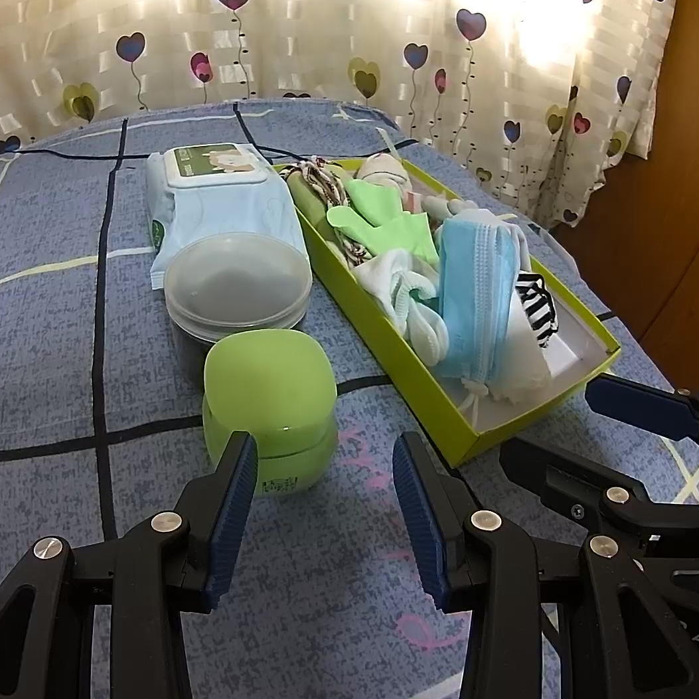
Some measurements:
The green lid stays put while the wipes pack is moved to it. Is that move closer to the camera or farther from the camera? closer
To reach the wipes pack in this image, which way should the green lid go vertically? up
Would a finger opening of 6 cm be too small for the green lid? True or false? False.
